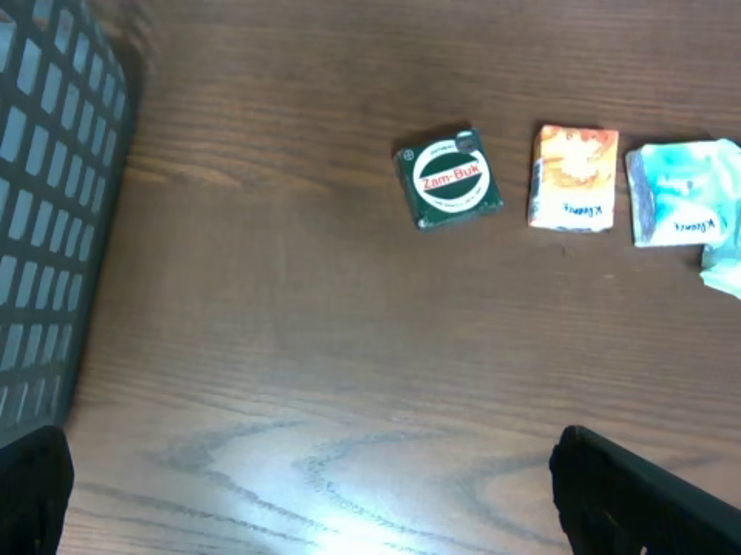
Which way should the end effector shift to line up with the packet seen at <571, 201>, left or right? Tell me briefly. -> The packet seen at <571, 201>? right.
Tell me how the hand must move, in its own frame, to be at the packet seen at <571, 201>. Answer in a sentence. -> Move the gripper 0.193 m right, 0.036 m down and 0.279 m forward.
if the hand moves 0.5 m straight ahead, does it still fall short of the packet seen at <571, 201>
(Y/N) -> N
